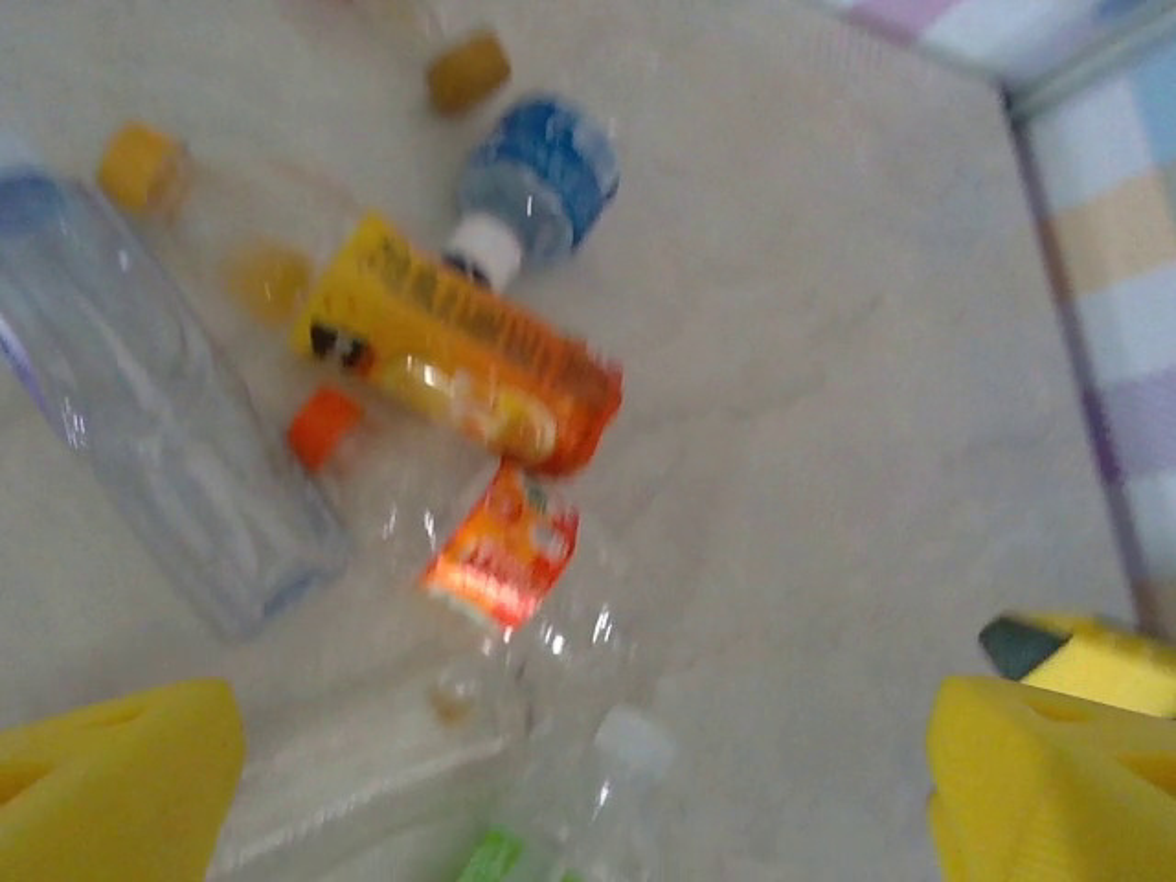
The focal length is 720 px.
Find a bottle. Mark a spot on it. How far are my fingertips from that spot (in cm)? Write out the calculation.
Where the fingertips would meet: pixel (583, 716), depth ≈ 9.3 cm
Bottle: pixel (103, 340), depth ≈ 22.6 cm
Forward = object depth - fingertip depth = 22.6 - 9.3 = 13.3 cm
Right of the fingertips ≈ -15.1 cm
Down from the fingertips ≈ -6.8 cm
Straight-line distance = √(forward² + right² + down²) = √(13.3² + (-15.1)² + (-6.8)²) = 21.2 cm
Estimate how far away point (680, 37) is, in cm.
46.7
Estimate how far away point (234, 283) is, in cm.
29.1
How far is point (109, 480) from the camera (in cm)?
22.8
